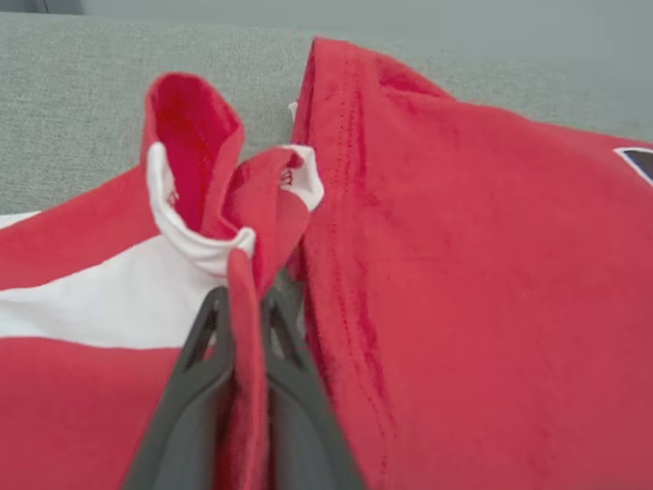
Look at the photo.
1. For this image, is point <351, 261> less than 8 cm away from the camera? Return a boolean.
false
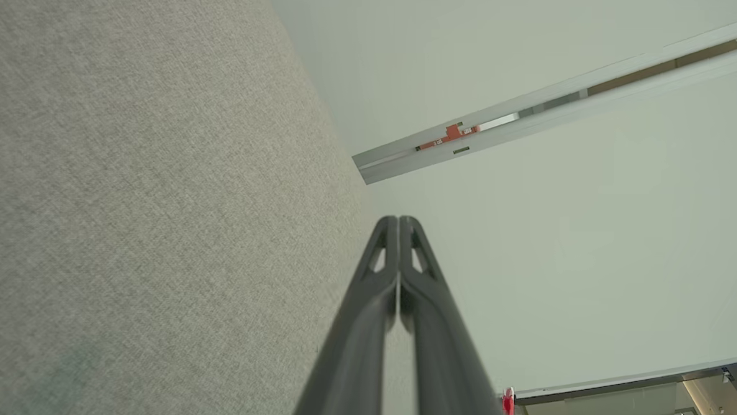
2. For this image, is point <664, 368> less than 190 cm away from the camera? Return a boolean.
true
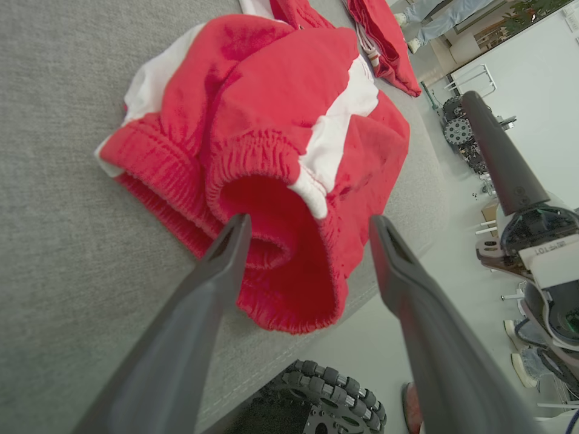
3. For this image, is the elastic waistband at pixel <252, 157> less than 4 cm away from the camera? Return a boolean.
false
